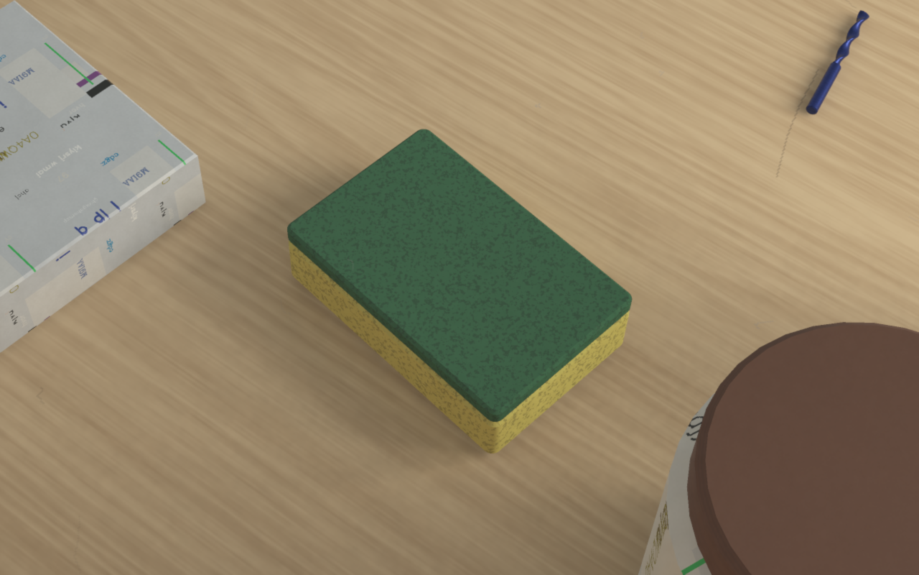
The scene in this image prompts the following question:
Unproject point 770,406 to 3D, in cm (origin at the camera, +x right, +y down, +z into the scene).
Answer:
(6.8, 2.6, 34.1)

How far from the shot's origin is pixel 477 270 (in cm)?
45.8

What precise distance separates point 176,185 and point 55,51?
6.5 centimetres

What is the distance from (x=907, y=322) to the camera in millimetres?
483

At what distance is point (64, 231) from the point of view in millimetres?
462

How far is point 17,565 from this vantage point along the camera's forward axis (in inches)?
16.89

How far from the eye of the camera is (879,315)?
484 mm

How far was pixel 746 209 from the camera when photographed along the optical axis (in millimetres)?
506

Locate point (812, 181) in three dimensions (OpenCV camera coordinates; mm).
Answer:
(116, -35, 513)

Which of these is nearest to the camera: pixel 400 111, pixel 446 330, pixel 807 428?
pixel 807 428

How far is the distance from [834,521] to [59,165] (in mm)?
265

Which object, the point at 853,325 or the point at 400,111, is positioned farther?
the point at 400,111

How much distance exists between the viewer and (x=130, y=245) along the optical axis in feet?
1.584

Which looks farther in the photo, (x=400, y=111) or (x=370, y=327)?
(x=400, y=111)

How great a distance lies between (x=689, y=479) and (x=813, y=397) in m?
0.033

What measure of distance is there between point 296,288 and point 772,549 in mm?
205

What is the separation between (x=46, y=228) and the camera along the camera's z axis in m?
0.462

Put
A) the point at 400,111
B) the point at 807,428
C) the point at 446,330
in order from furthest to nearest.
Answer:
1. the point at 400,111
2. the point at 446,330
3. the point at 807,428

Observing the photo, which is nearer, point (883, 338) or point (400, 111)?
point (883, 338)

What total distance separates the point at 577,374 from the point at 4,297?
16.8 cm

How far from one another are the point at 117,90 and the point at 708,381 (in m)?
0.206

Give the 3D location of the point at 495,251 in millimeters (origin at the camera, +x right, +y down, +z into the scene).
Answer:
(11, -11, 462)

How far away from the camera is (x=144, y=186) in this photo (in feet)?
1.549
